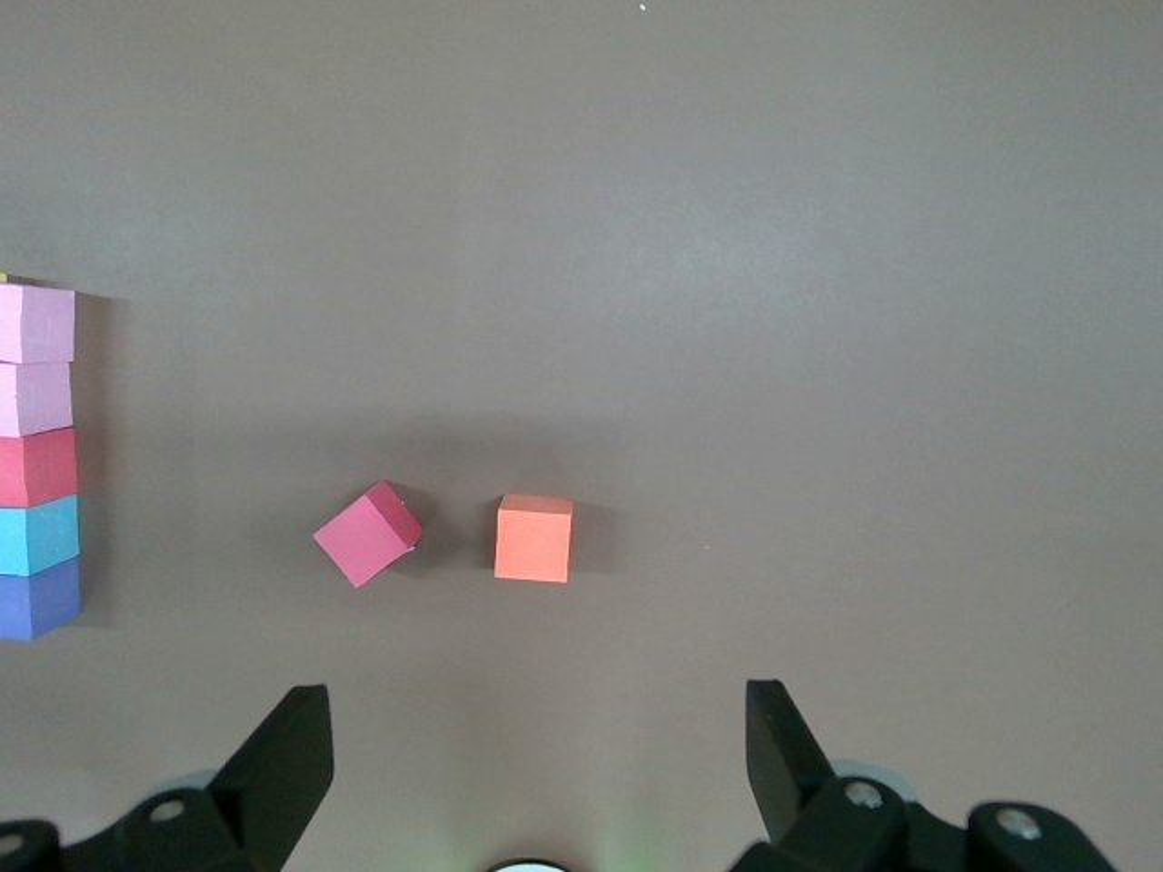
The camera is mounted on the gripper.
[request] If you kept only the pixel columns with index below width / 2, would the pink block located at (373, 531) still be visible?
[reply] yes
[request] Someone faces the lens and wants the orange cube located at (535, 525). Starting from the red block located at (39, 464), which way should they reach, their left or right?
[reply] left
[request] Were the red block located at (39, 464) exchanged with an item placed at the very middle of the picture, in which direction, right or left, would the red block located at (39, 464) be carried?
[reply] right
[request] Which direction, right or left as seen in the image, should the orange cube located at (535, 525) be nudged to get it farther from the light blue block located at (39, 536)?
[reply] right
